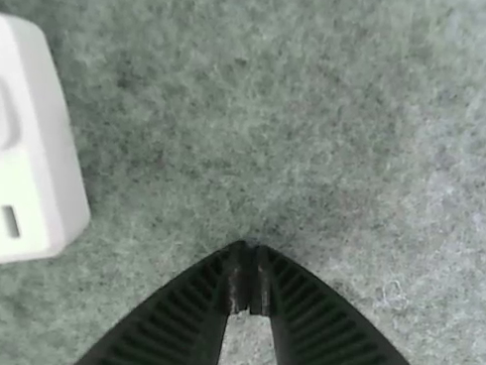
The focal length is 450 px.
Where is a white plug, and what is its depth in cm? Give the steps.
Pixel: (21, 194)
Edges: (23, 20), (23, 259)
Apparent size = 259 − 20 = 239 px
Actual size ≈ 5.7 cm
Depth = focal length × actual size ÷ apparent size = 450 × 5.7 ÷ 239 = 10.7 cm
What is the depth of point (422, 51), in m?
0.135
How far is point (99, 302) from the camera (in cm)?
14.3
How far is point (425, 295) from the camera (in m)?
0.158
